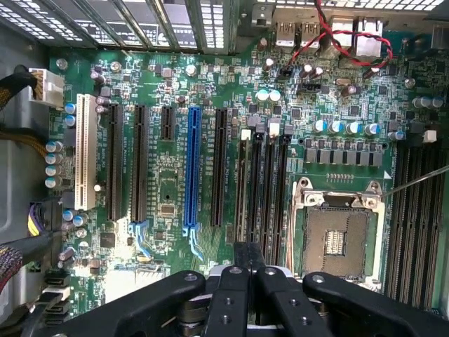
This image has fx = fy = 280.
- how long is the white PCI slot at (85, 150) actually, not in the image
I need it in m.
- 0.084 m.
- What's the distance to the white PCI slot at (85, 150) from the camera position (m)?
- 0.201 m.
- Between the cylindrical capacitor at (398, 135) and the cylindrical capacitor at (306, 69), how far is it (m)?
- 0.088 m.
